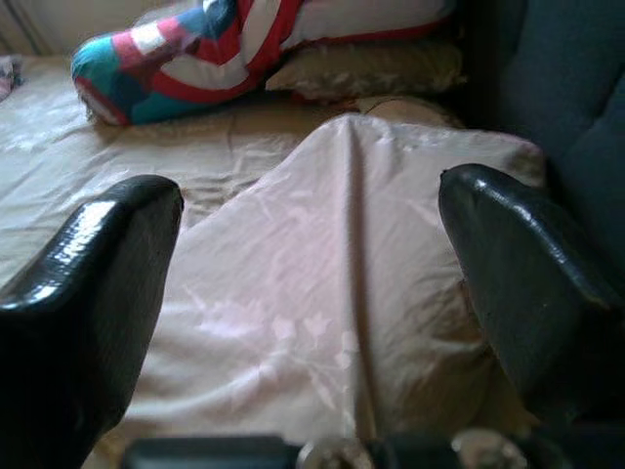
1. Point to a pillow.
column 342, row 263
